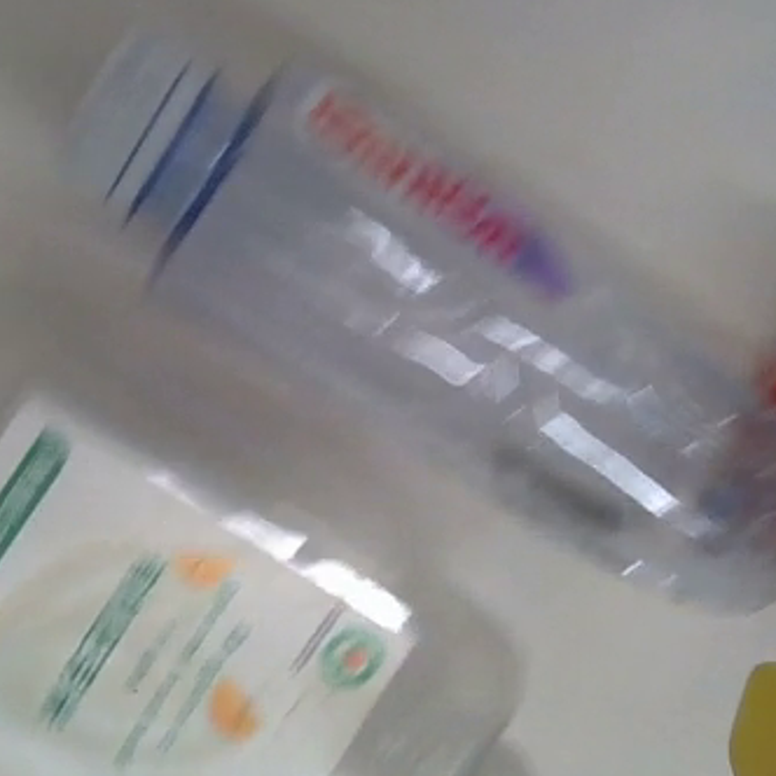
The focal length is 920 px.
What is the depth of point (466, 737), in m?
0.23
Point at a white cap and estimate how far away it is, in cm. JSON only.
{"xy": [132, 113], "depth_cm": 16.6}
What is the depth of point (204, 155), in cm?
16.6
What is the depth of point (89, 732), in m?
0.16
